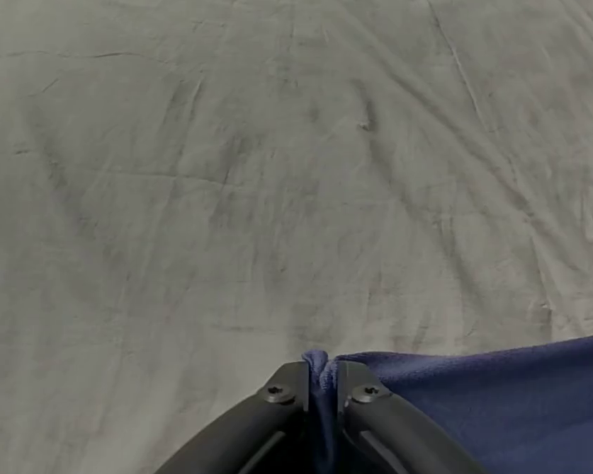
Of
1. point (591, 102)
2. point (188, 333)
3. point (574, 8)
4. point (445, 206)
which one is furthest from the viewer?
point (574, 8)

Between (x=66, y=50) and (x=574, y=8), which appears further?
(x=574, y=8)

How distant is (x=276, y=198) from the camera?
0.216 metres

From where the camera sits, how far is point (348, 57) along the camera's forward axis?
293 millimetres

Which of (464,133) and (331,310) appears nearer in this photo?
(331,310)

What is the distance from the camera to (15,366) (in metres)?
0.158

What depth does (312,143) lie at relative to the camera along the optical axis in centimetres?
23.9

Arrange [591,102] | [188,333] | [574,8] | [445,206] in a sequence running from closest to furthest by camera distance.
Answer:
[188,333], [445,206], [591,102], [574,8]

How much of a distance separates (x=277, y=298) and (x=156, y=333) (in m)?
0.058

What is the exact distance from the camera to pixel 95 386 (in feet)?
0.518

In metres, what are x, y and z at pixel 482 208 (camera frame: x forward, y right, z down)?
(0.215, 0.107, -0.015)

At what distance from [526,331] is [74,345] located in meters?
0.215

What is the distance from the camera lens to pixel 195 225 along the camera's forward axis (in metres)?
0.205

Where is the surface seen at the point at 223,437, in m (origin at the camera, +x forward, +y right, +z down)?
(0.076, -0.015, 0.041)

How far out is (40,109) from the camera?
25.9 centimetres

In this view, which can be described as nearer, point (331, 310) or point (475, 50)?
point (331, 310)

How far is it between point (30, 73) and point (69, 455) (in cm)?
30.7

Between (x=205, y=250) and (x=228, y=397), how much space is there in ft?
0.240

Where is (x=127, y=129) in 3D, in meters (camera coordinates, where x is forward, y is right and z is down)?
(0.244, -0.112, -0.069)

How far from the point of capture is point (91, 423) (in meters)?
0.149

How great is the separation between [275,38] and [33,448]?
0.325 metres

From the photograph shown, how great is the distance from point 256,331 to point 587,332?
6.65 inches

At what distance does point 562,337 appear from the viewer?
0.171 metres
